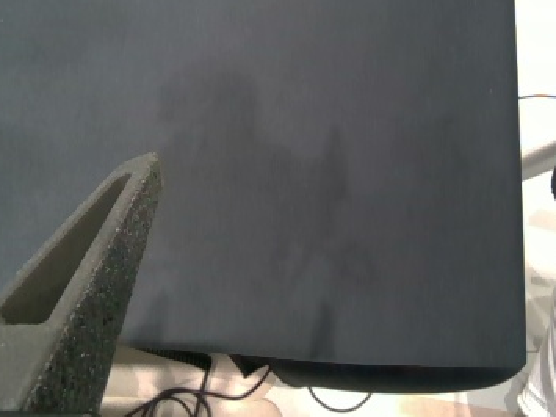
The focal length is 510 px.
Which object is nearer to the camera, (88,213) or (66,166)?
(88,213)

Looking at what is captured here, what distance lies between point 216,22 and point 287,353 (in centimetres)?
22.9

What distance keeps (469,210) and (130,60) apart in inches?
10.23

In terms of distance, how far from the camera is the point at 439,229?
14.23 inches

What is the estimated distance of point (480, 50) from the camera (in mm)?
401

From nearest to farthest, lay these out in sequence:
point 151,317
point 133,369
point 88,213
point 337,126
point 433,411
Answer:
point 88,213, point 151,317, point 337,126, point 133,369, point 433,411

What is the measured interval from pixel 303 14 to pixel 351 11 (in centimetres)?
4.0

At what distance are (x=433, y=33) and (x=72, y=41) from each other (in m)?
0.265

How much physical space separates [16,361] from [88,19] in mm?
314

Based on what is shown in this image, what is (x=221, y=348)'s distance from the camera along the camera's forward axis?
1.031 feet

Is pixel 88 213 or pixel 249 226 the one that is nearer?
pixel 88 213

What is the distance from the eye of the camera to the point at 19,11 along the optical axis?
328 mm

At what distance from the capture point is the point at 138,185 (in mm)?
110

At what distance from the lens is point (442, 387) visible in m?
0.381

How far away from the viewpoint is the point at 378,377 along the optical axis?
35.6cm

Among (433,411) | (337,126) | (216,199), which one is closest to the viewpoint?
(216,199)

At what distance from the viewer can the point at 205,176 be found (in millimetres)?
333

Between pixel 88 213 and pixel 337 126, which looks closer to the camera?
pixel 88 213

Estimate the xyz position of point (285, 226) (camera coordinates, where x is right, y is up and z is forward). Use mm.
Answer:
(6, -12, 338)

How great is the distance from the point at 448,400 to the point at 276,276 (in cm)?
96.1

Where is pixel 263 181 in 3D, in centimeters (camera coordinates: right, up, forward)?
(-0.9, 1.8, 34.1)

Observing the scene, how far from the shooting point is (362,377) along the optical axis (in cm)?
35.3

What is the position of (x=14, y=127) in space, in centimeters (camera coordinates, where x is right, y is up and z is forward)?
(-15.7, 4.9, 31.4)
